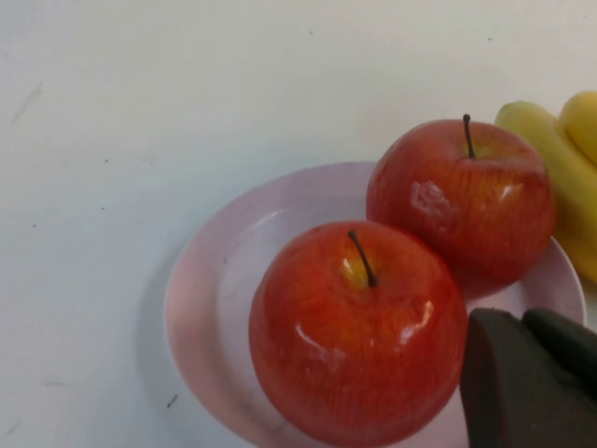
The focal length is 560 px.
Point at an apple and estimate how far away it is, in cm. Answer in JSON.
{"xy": [467, 187], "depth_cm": 22.2}
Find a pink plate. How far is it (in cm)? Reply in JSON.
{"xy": [220, 266], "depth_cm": 30.5}
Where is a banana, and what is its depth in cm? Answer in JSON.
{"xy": [573, 175], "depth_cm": 28.2}
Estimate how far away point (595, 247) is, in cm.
26.7
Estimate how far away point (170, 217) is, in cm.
34.9
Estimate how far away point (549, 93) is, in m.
0.409
